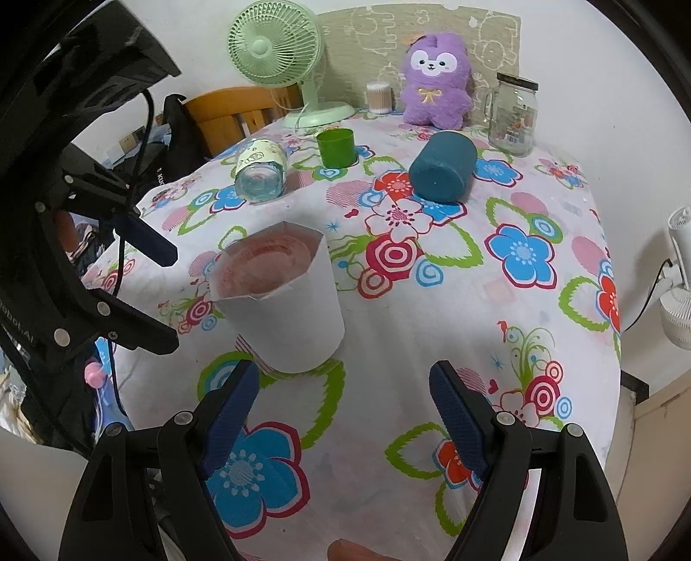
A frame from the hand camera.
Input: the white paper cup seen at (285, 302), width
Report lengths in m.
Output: 0.060
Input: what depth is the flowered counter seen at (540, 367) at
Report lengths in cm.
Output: 14.7
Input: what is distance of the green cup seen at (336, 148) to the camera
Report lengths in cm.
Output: 32.0
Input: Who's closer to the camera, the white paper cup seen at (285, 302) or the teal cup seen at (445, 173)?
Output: white paper cup
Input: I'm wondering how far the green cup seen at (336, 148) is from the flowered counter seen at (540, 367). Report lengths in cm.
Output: 33.9
